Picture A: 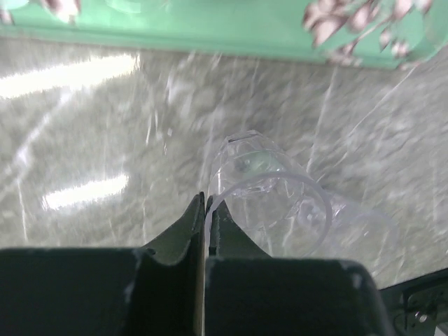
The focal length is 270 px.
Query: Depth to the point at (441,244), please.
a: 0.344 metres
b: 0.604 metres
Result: a: 0.344 metres
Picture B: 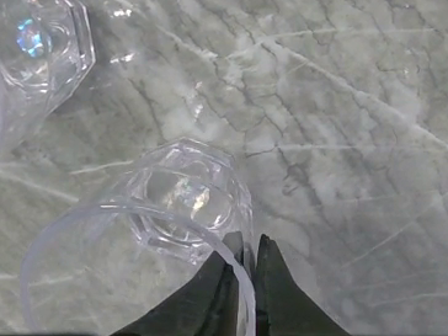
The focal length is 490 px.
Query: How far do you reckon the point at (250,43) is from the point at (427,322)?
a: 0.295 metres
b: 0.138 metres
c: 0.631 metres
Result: b: 0.138 metres
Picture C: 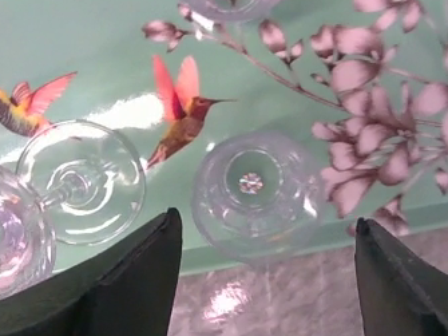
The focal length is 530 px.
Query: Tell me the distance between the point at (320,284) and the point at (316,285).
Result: 0.003 metres
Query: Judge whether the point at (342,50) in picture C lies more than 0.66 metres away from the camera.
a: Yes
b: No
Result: b: No
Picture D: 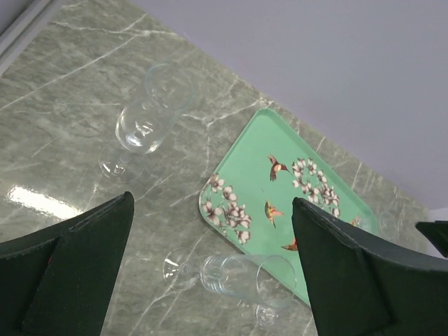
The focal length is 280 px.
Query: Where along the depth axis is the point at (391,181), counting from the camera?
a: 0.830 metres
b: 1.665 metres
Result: a: 0.830 metres
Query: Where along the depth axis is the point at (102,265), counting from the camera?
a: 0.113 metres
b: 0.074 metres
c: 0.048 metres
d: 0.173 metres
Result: a: 0.113 metres
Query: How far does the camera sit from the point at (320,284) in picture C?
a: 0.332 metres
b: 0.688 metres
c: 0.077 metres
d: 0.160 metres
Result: a: 0.332 metres
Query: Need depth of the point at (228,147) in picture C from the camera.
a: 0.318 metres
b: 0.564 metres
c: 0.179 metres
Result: a: 0.318 metres
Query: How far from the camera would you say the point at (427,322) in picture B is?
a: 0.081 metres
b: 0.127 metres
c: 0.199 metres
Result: c: 0.199 metres
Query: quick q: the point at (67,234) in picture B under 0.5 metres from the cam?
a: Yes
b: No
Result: a: Yes
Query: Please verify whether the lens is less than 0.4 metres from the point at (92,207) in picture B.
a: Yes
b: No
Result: a: Yes
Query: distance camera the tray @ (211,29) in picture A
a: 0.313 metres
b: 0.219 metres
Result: b: 0.219 metres
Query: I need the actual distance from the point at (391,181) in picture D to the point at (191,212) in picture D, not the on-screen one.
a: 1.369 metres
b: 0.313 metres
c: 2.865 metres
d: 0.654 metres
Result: d: 0.654 metres
